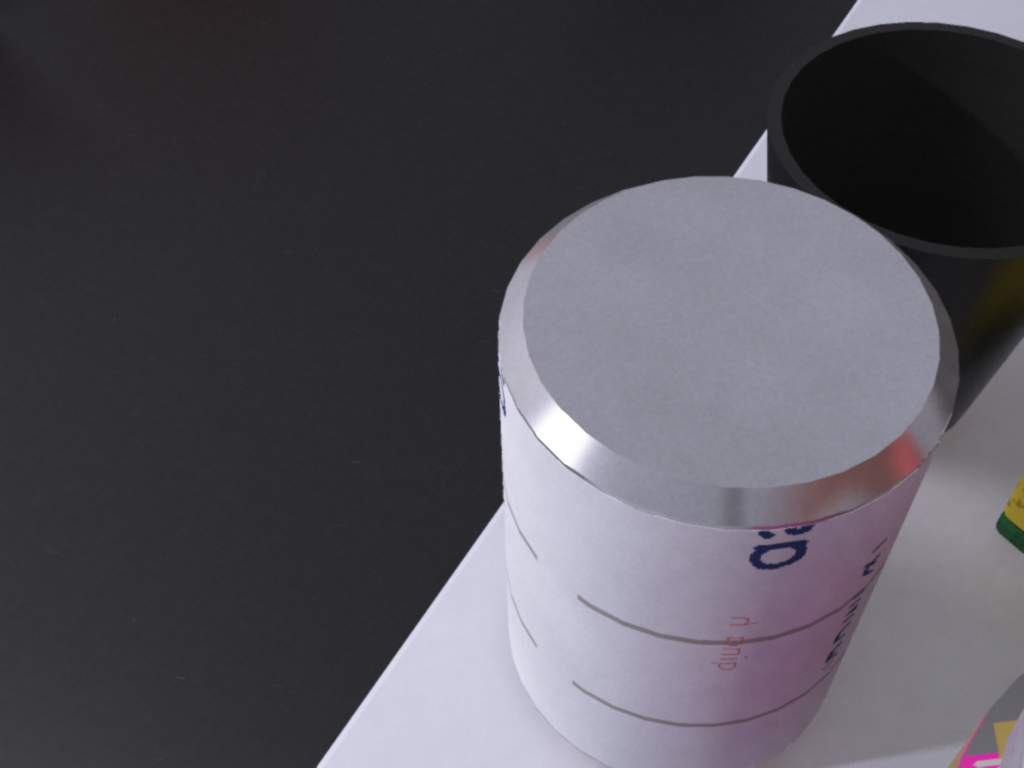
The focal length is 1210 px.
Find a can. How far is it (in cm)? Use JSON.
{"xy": [707, 460], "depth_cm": 17.7}
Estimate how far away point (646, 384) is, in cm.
18.6
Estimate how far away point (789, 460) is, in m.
0.177
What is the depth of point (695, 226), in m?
0.207
